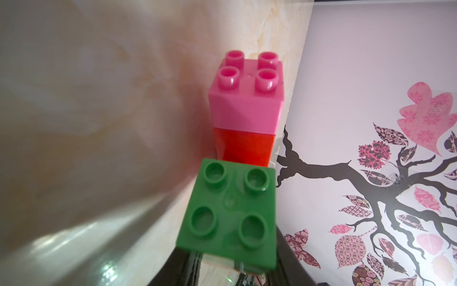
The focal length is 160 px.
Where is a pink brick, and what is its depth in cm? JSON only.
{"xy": [246, 90], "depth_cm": 6.7}
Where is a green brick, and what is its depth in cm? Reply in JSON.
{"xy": [205, 234], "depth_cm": 5.6}
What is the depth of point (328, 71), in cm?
50.8
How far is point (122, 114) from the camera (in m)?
0.059
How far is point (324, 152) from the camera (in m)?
0.567
